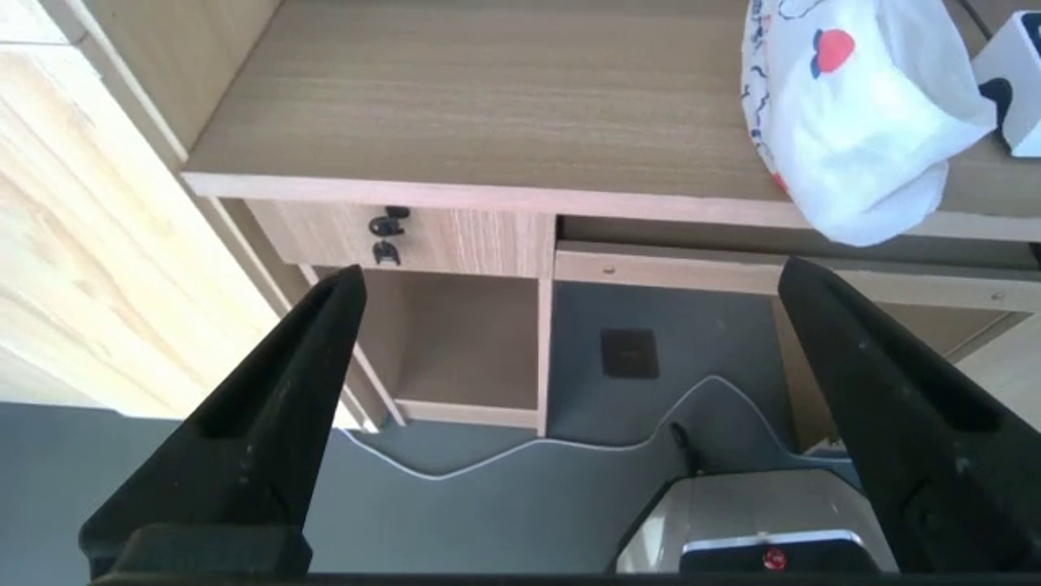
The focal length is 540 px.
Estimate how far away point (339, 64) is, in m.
0.523
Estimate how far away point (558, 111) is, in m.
0.484
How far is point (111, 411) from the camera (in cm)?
108.0
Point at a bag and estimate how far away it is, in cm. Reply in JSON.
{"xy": [866, 104], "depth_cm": 32.5}
